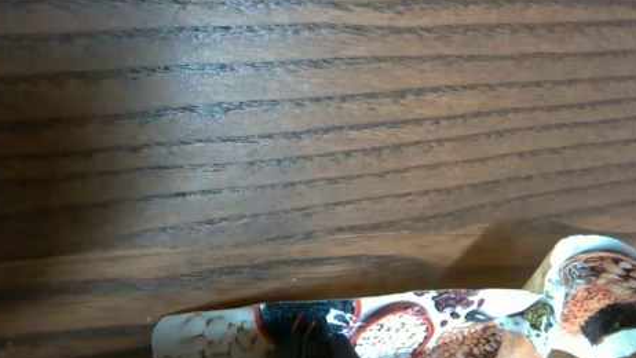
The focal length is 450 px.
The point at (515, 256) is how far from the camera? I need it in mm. Close to 136 mm.
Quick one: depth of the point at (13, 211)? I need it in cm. 7.8 cm or so.
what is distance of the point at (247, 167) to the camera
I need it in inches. 3.8 in.
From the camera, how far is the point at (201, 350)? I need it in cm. About 9.2 cm from the camera.
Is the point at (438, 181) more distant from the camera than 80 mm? Yes
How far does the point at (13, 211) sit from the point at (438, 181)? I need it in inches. Close to 3.8 in.
